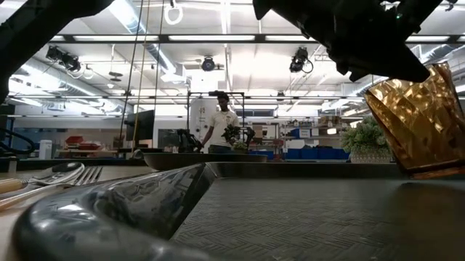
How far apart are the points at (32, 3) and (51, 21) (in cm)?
3.1
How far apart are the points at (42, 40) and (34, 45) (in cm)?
1.4
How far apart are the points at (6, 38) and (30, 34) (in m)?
0.031
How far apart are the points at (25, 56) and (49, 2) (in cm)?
9.9
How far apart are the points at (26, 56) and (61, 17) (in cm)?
8.7
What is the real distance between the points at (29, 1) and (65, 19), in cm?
4.5
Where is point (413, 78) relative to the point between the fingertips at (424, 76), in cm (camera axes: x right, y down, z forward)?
-0.7, 0.1, 0.6
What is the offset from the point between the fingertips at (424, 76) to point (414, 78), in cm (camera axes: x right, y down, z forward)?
-1.0, 0.2, 0.1
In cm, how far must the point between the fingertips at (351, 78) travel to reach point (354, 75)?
1.2
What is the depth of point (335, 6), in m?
0.203
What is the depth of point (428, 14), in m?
0.440
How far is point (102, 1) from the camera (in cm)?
37.6
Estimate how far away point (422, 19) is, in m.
0.444
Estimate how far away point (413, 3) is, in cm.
43.4
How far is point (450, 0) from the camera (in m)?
0.432
